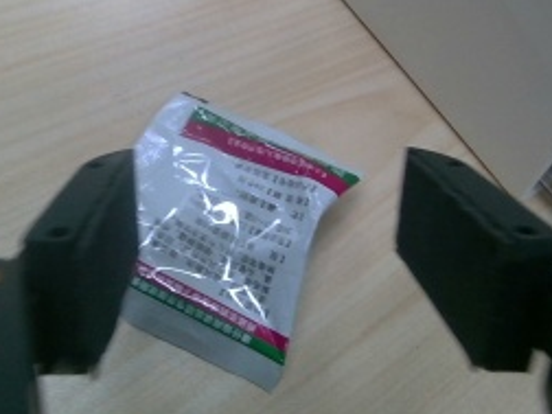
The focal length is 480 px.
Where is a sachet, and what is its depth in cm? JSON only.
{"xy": [231, 228], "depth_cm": 14.0}
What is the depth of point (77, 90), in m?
0.17
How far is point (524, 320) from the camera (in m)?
0.07
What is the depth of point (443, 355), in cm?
14.1
